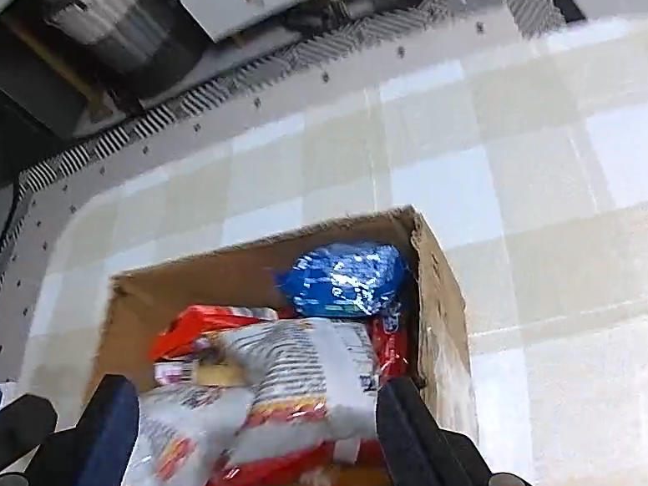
**Question:** What is the distance between the box at pixel column 147, row 299 and the blue packet at pixel column 337, row 280, measured point to point, in centimeters? No need to be exact. Just the number.
**Answer:** 15

**Question:** Which one is more distant from the lens: the blue packet at pixel column 337, row 280 or the box at pixel column 147, row 299?
**Answer:** box

**Question:** how big is the blue packet at pixel column 337, row 280 lengthwise
[centimeters] No need to be exact. Just the number.
**Answer:** 6

